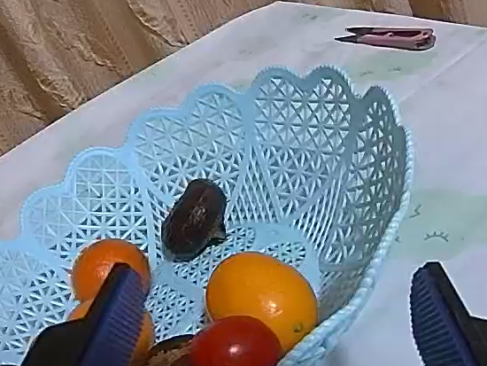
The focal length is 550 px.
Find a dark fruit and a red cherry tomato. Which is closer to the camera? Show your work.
Dark fruit: pixel (197, 218), depth ≈ 25.3 cm
Red cherry tomato: pixel (231, 358), depth ≈ 15.4 cm
Comparison: 15.4 < 25.3
Closer: red cherry tomato
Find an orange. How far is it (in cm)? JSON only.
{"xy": [260, 285], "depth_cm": 18.3}
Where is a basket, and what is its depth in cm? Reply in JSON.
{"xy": [310, 161], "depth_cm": 26.3}
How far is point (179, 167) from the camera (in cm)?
30.3
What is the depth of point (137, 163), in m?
0.305
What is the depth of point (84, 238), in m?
0.283
